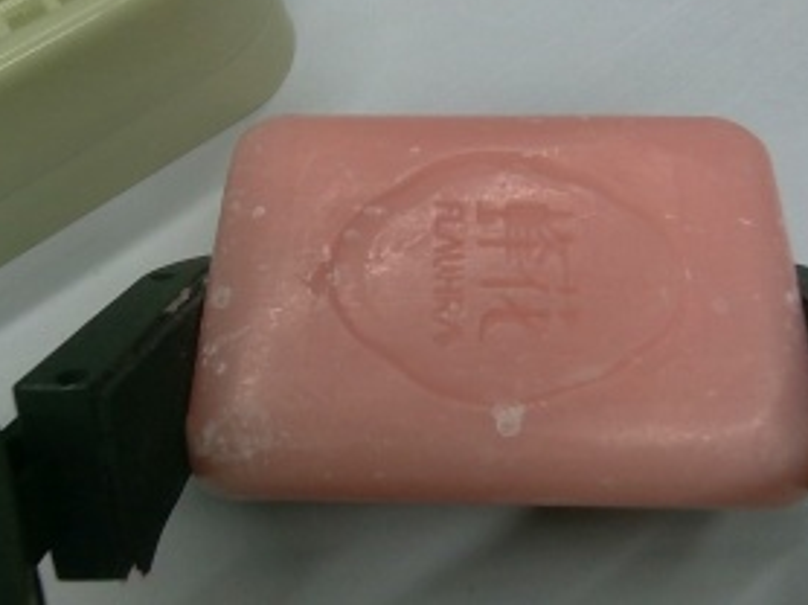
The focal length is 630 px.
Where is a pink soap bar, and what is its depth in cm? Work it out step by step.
Position in the image: (504, 330)
Edges: (208, 308), (801, 314)
Size in pixels = √((801 - 208)² + (314 - 308)²) = 593 px
Actual size ≈ 7.1 cm
Distance from the camera = focal length · actual size / size in pixels = 630 · 7.1 / 593 = 7.5 cm
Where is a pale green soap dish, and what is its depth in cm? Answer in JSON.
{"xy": [42, 42], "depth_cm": 9.0}
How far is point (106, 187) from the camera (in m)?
0.113
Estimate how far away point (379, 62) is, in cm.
12.8
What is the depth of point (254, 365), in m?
0.072
